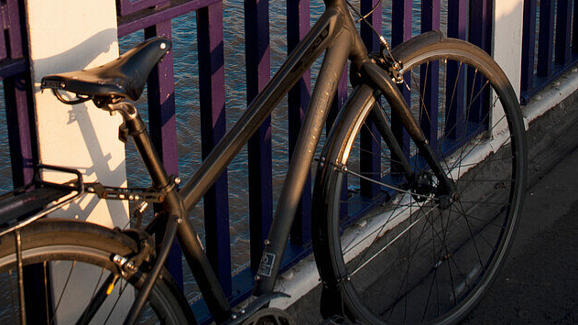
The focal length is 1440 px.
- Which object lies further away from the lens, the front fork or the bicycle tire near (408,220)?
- the bicycle tire
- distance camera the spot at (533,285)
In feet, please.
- 10.6 feet
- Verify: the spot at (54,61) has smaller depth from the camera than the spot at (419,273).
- yes
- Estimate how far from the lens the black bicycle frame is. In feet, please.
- 8.6 feet
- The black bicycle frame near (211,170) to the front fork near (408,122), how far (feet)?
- 1.7 feet
